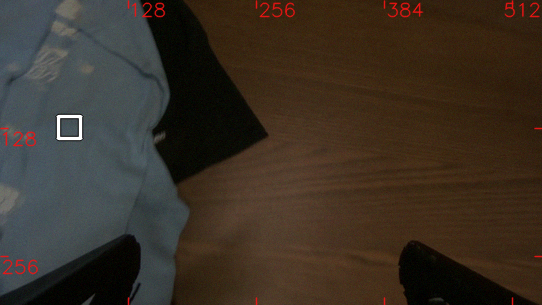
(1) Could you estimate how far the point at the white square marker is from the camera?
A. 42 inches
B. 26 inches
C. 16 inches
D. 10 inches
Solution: D
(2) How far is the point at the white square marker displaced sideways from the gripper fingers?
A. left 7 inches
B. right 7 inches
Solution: A
